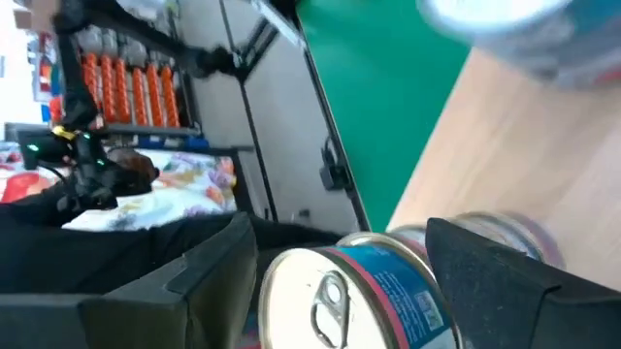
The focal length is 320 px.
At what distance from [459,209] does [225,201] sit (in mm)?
2179

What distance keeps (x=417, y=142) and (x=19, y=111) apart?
157.02 inches

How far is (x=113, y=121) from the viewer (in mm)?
3093

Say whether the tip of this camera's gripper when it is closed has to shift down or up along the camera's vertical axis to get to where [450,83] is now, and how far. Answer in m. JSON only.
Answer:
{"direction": "up", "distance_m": 0.149}

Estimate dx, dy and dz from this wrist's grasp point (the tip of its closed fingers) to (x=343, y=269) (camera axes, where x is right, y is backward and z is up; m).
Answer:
(0.002, -0.023, -0.021)

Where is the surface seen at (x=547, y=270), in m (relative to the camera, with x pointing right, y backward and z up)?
(0.050, -0.067, -0.020)

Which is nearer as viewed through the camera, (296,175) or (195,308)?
(195,308)

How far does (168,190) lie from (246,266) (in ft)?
7.329

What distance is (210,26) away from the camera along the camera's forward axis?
10.544 feet

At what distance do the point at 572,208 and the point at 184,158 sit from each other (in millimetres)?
2425

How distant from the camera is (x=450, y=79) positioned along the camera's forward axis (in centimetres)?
44.0

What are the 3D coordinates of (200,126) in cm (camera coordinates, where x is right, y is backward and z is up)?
(-127.9, -350.9, 56.0)

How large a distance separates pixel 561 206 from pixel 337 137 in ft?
1.443

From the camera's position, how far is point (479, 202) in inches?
10.51

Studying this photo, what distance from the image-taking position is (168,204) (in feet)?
6.733

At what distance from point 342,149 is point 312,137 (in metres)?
1.369

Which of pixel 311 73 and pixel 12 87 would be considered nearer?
pixel 311 73

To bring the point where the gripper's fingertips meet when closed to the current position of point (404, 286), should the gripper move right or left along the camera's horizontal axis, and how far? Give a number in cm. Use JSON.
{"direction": "right", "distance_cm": 2.8}

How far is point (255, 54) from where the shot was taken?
33.29 inches

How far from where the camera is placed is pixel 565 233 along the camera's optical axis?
220mm

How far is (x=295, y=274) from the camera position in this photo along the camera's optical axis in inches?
5.78

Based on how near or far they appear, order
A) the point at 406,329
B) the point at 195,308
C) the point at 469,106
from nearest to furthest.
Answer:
the point at 195,308
the point at 406,329
the point at 469,106

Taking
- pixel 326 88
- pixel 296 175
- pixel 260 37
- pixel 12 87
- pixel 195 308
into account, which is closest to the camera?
pixel 195 308

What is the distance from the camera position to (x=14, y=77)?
314.1cm

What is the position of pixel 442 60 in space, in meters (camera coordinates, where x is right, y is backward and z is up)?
(0.184, -0.449, 0.166)

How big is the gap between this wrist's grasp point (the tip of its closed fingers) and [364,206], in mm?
474

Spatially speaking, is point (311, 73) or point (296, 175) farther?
point (296, 175)
